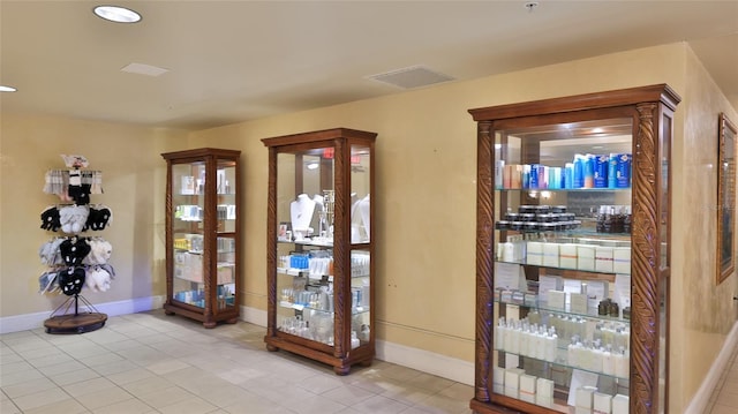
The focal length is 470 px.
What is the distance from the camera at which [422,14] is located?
104 inches

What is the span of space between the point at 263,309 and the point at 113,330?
1812 mm

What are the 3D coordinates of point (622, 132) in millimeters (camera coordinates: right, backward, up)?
(1538, -2881, 455)

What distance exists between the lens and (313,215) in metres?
4.84

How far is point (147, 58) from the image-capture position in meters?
3.47

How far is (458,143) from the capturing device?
4.15 metres

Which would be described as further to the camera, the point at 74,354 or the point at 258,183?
the point at 258,183

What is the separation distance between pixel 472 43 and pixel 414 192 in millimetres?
1676

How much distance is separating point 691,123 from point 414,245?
236 cm

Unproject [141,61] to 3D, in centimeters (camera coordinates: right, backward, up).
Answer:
(-171, -356, 109)

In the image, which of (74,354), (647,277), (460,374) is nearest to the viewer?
(647,277)

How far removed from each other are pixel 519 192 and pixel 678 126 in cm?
109

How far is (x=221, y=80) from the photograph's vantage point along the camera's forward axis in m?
4.11

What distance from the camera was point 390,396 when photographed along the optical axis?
384 centimetres

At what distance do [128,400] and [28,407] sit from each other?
0.71 m

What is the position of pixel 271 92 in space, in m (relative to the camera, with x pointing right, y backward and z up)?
(-0.94, -4.59, 1.11)

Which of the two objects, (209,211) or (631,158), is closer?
(631,158)

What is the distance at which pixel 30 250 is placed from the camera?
19.3 feet

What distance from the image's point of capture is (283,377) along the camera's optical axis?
4.25 metres

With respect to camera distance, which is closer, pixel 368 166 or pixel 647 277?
pixel 647 277

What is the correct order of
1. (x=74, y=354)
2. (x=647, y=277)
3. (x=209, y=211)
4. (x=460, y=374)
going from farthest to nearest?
(x=209, y=211)
(x=74, y=354)
(x=460, y=374)
(x=647, y=277)

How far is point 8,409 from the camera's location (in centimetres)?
356

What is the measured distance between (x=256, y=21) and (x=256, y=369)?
313cm
